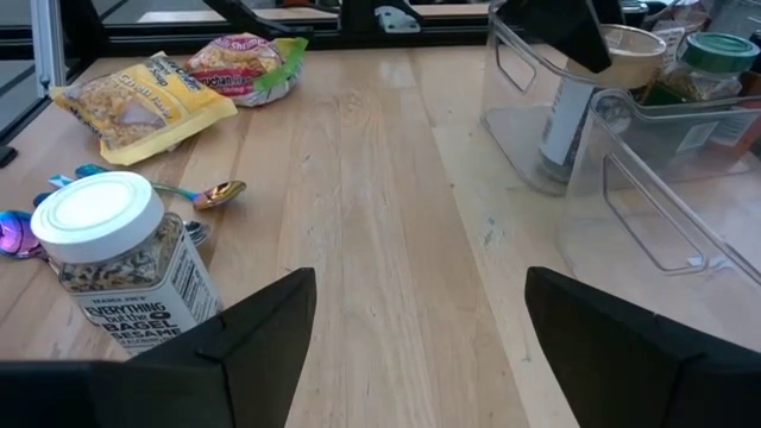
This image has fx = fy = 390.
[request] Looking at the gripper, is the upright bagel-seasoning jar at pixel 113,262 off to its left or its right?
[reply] Left, no doubt.
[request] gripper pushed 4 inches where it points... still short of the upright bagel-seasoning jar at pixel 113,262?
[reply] no
